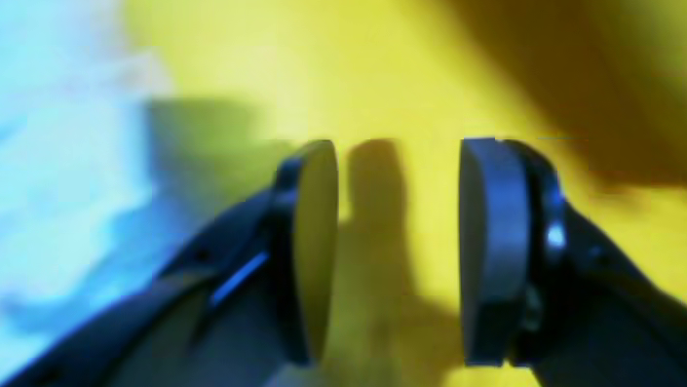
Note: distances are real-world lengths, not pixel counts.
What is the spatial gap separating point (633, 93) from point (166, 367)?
0.186 metres

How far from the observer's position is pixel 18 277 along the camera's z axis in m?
0.202

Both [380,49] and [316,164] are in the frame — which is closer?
[316,164]

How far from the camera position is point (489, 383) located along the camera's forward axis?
189 millimetres

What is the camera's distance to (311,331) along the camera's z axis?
105mm

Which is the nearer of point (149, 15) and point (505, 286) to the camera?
point (505, 286)

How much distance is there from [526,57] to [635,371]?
15.1 cm

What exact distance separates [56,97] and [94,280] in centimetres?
6.6

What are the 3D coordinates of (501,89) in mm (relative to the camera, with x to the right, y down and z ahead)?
(59, -39, 192)

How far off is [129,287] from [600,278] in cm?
16.9

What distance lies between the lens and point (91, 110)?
202mm

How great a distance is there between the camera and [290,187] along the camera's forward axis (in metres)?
0.099

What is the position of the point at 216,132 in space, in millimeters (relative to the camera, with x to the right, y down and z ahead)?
(-44, -22, 199)

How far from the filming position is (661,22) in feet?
0.620

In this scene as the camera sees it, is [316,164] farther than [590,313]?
Yes

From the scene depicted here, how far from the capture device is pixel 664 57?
18.8 centimetres

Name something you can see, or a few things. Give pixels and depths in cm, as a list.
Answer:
- T-shirt [655, 103]: 18.7 cm

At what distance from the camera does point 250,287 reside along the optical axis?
90mm
